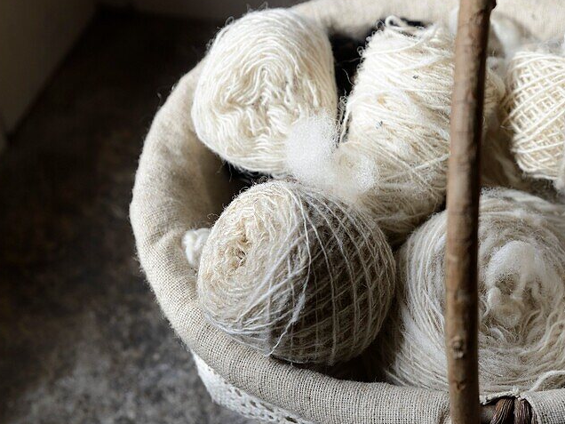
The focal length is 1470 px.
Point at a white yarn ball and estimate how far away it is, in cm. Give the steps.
Position in the image: (392, 130)
Edges: (361, 204), (437, 26)
Span in the image = sqrt((437 - 361)**2 + (204 - 26)**2) = 194 px
True span ~ 12.1 cm
Depth = focal length * true span / span in the image = 1470 * 12.1 / 194 = 91.7 cm
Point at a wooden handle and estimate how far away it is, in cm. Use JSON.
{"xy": [465, 149], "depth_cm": 72.4}
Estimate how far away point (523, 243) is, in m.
0.873
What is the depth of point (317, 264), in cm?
82.3
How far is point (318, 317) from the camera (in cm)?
82.9
